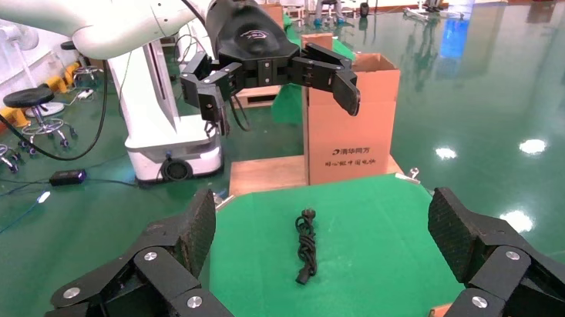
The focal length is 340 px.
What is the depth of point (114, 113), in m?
3.559
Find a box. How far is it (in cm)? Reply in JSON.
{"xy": [349, 140], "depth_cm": 158.9}
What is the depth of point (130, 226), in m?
2.090
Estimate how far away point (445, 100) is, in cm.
300.8
